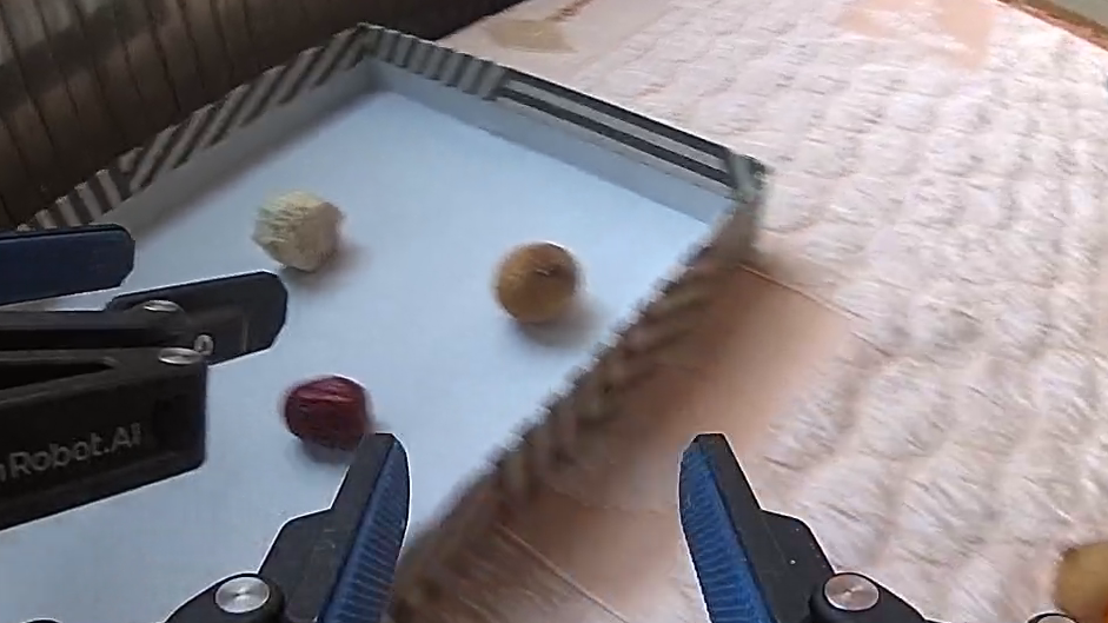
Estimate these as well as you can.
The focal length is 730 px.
Viewed in portrait after an anticlockwise quarter-turn, does the wrinkled red date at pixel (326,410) lie toward the bottom or top?
a: top
b: bottom
b: bottom
Suppose something hits the wrinkled red date on the side next to the brownish fruit at pixel (536,282). Does the wrinkled red date move right or left in the image?
a: left
b: right
a: left
